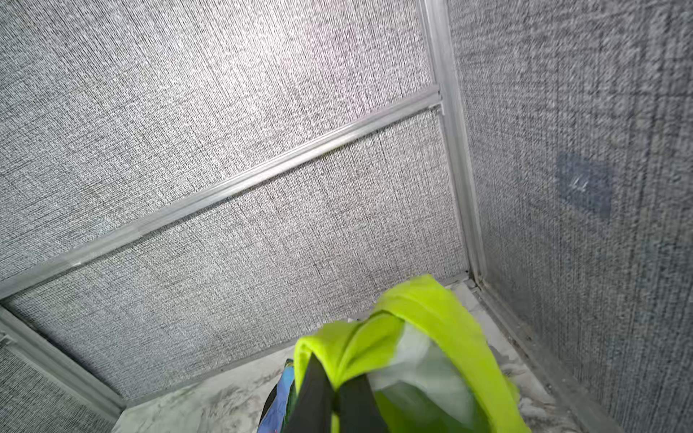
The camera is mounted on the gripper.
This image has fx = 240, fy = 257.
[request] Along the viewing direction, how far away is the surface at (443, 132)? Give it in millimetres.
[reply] 538
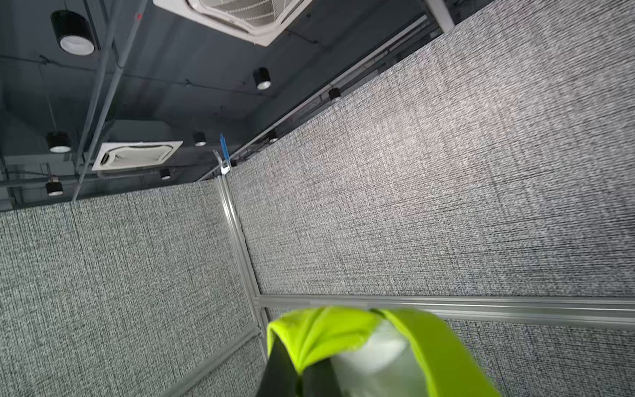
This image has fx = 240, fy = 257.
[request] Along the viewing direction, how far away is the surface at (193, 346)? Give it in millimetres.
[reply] 730
